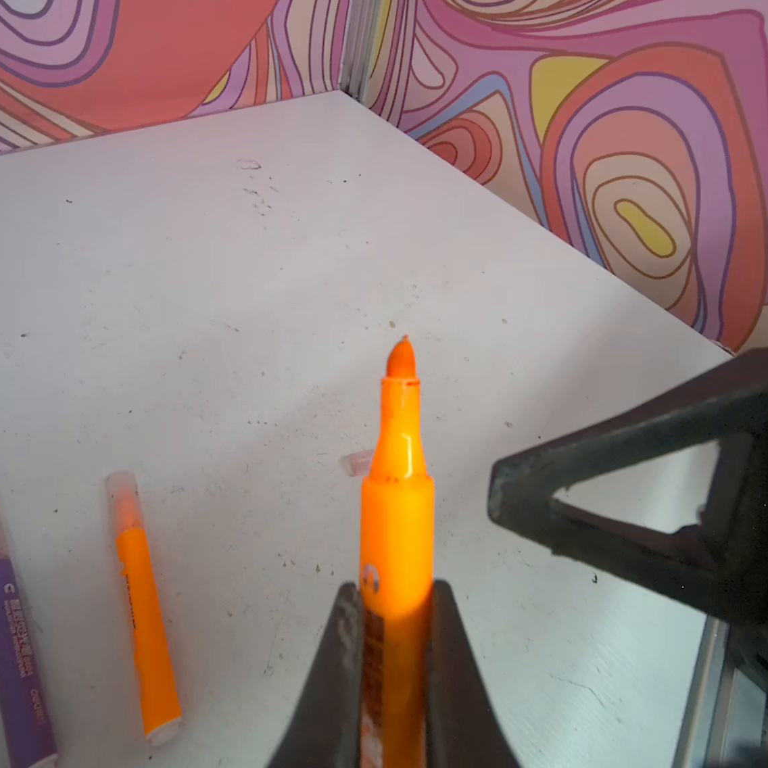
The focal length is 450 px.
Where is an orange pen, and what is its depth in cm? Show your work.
Position in the image: (398, 499)
Edge pixels: (360, 551), (432, 553)
Span in pixels = sqrt((432 - 360)^2 + (553 - 551)^2) = 72 px
Physical span ≈ 1.4 cm
Depth = focal length * physical span / span in pixels = 450 * 1.4 / 72 = 8.8 cm
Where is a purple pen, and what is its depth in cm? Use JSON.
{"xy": [28, 729], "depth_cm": 19.9}
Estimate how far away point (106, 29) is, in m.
0.490
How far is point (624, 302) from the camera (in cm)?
54.7
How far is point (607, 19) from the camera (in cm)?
53.7
